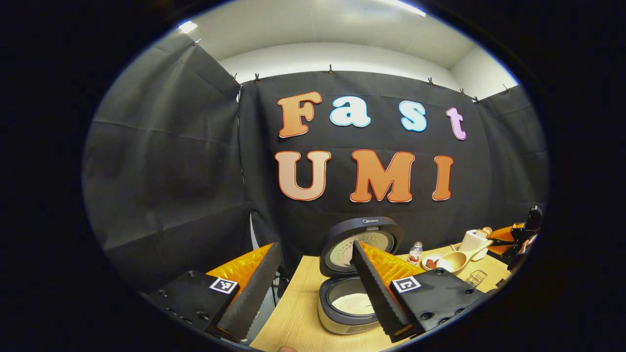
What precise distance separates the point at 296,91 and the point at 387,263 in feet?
3.57

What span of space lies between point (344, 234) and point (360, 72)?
110.8 cm

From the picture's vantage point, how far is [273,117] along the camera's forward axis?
0.91 metres

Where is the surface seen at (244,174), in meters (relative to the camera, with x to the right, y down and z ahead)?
(-0.450, -0.029, 0.958)

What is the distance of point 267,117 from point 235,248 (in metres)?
0.94

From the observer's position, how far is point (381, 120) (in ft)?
2.58

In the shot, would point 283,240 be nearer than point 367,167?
No

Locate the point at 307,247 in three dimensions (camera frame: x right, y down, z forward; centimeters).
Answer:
(-3.8, 51.6, 93.1)

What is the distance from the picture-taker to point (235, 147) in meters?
0.91

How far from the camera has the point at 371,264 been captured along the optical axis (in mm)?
98

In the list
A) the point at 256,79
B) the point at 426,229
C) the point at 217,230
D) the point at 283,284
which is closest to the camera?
the point at 217,230

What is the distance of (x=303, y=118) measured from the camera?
34.67 inches

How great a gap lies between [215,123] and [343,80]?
0.84m

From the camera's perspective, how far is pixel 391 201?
2.573ft

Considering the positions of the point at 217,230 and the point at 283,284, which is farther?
the point at 283,284

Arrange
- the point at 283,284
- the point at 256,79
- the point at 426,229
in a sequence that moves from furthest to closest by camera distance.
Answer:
the point at 283,284 → the point at 256,79 → the point at 426,229

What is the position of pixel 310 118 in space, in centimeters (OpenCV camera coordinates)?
(-1.7, -40.3, 86.8)

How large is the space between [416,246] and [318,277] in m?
0.49

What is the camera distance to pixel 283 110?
0.90 m

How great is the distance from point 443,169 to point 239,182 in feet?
4.23

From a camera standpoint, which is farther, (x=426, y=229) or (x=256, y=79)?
(x=256, y=79)

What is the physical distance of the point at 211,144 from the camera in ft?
2.17

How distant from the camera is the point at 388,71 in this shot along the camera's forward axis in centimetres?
79.3
